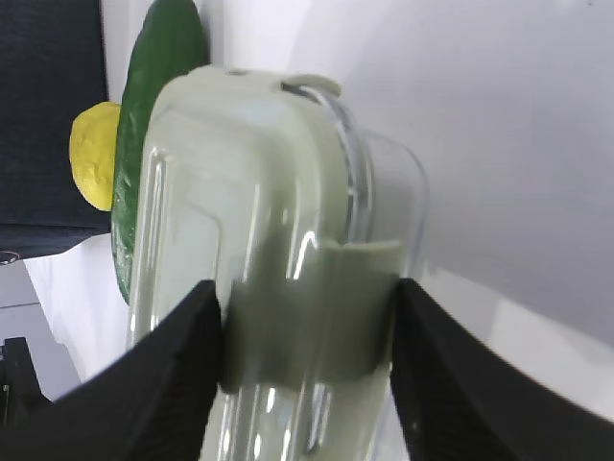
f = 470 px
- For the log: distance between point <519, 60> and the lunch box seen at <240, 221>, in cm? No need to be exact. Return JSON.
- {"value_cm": 8}
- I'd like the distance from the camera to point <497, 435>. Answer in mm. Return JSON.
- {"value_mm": 60}
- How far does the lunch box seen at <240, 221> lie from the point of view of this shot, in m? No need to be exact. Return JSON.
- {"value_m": 0.11}
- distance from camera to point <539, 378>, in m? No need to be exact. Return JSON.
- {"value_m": 0.12}
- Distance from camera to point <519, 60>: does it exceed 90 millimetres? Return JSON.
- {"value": true}
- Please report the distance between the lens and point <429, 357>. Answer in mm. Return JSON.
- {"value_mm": 90}
